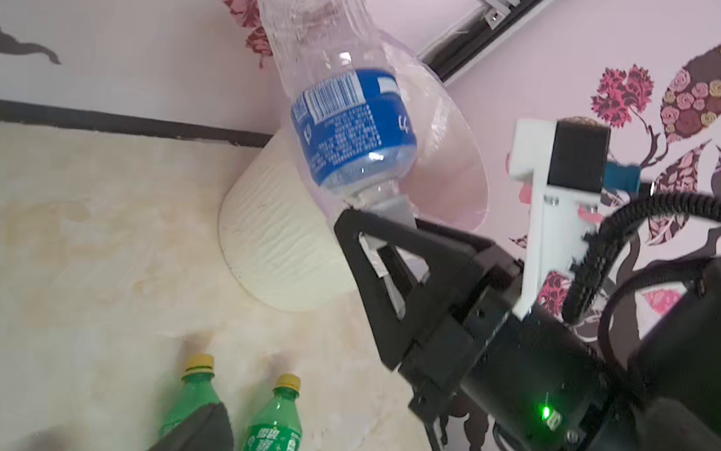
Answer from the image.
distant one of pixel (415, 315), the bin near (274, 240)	bin near (274, 240)
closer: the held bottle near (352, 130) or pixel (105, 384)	held bottle near (352, 130)
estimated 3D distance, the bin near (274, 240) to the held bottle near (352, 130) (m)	0.352
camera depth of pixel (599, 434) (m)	0.184
